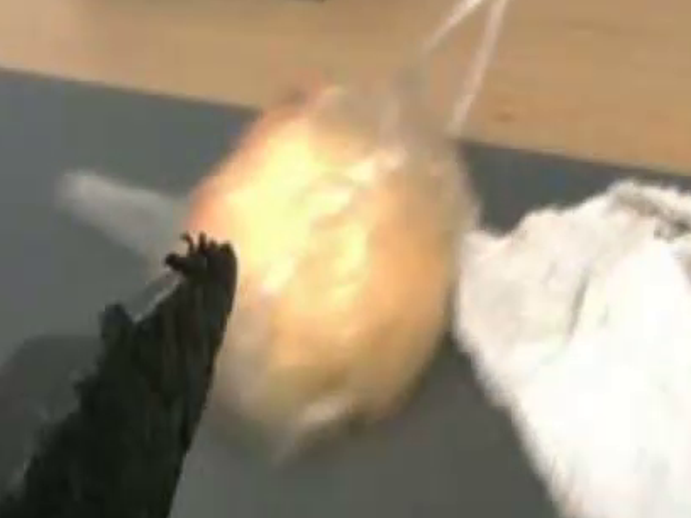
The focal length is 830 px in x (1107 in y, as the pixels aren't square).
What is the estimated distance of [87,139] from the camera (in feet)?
1.357

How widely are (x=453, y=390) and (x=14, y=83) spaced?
315 millimetres

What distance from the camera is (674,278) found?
0.225 m

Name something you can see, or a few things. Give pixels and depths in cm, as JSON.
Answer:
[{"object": "napkin", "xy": [673, 442], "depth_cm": 20.2}, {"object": "knotted bag", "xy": [327, 273], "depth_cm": 22.8}]

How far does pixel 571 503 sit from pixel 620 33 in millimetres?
299

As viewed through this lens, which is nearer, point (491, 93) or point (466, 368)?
point (466, 368)

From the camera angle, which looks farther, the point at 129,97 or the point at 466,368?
the point at 129,97

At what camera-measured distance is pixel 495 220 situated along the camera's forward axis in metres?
0.313

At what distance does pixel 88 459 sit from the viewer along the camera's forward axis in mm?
96

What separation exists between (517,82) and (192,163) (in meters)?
0.159

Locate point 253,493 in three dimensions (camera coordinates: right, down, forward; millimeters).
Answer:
(-24, 48, 234)

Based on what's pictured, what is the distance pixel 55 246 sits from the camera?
346 millimetres

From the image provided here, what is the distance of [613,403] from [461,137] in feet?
0.575

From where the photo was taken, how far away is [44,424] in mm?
92

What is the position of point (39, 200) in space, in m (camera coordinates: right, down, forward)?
(-0.123, -0.018, 0.374)

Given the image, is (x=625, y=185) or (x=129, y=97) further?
(x=129, y=97)

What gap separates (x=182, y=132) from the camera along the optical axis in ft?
1.327

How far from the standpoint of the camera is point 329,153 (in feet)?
0.778
